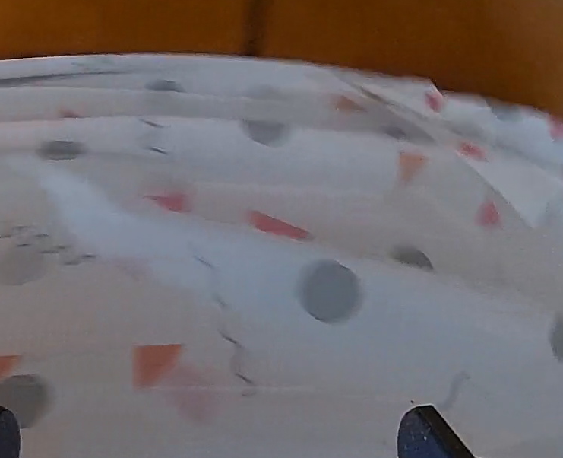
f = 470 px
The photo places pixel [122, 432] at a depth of 185 millimetres.
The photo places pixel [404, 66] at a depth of 410 millimetres.
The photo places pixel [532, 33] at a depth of 390 millimetres.
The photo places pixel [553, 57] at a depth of 409 millimetres.
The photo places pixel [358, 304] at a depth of 227 millimetres.
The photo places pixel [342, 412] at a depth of 210 millimetres.
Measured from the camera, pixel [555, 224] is 338 millimetres away.
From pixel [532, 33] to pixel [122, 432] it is 479 millimetres.
